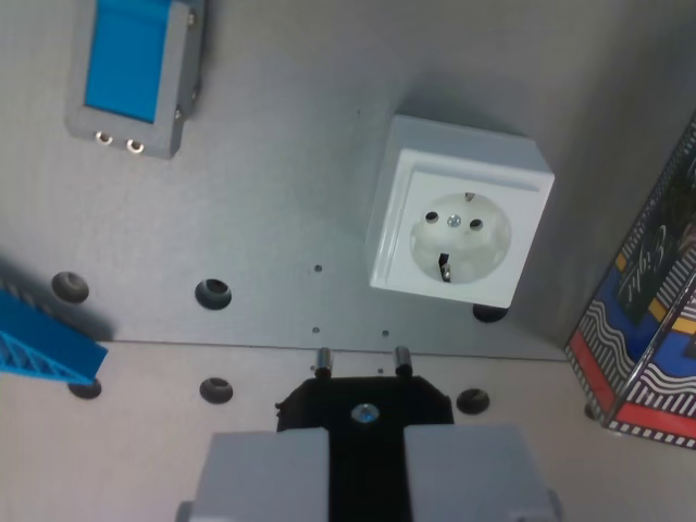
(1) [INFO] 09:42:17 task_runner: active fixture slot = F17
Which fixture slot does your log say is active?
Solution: The log says the active fixture slot is F17.
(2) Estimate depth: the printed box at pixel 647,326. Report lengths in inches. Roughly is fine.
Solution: 11 inches
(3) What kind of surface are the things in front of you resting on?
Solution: A grey surface with round holes.
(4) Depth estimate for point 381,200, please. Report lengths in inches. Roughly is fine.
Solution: 11 inches
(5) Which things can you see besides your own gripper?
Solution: I can see a white power socket, a colourful patterned box, a blue ribbed piece and a grey frame with a blue panel.
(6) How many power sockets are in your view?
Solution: There is one power socket.
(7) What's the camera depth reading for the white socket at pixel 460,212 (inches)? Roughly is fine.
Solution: 10 inches
